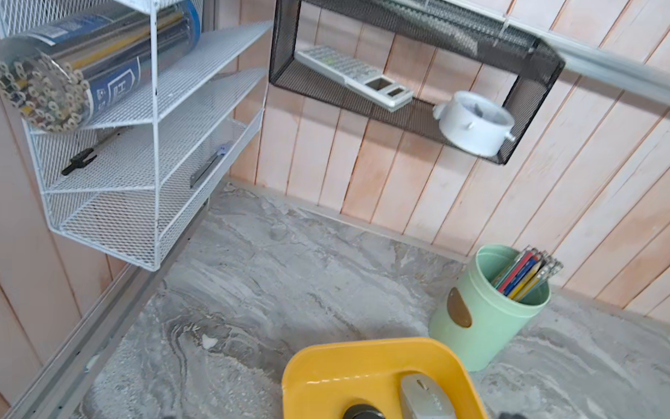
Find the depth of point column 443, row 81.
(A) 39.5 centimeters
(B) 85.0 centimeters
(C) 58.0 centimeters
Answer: C
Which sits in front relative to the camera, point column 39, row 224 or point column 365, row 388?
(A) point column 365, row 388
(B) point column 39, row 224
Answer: B
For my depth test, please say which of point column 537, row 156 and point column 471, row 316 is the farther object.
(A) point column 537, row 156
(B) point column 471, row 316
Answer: A
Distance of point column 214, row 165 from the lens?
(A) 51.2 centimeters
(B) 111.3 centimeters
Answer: A
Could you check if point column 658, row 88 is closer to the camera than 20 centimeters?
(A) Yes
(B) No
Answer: B
